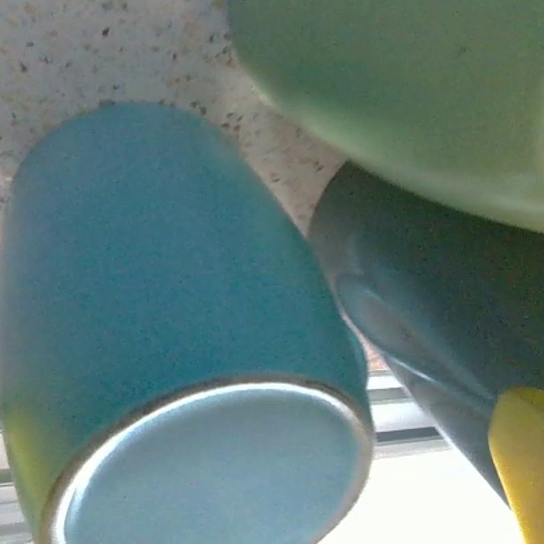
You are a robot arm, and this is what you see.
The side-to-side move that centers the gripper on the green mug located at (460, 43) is 34mm to the right.
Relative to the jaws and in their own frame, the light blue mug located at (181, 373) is 7mm to the left, 20mm up and 11mm back.
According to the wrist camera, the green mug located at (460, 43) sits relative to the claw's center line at 62mm up.
